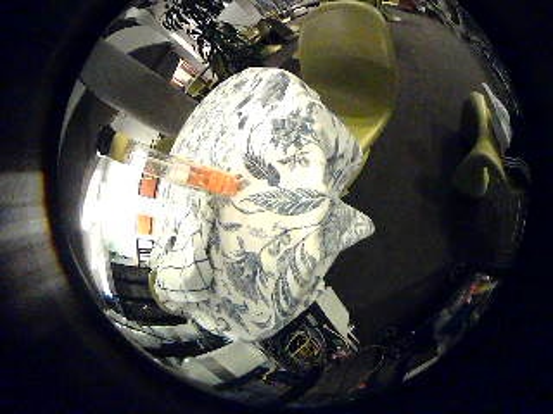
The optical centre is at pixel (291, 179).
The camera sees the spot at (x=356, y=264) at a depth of 744mm.
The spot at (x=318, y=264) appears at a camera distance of 135mm.
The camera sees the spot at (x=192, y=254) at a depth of 176mm.
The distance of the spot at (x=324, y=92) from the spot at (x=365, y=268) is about 1142mm.
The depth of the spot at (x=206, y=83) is 2454mm.
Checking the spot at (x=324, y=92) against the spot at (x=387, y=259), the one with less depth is the spot at (x=324, y=92).
